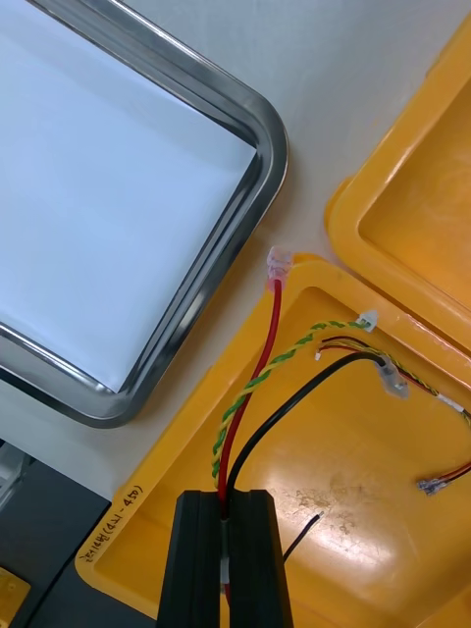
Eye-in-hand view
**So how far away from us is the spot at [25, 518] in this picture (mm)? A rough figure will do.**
588

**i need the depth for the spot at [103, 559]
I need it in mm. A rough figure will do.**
302

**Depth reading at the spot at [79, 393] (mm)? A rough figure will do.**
300

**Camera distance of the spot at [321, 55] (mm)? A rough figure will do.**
232

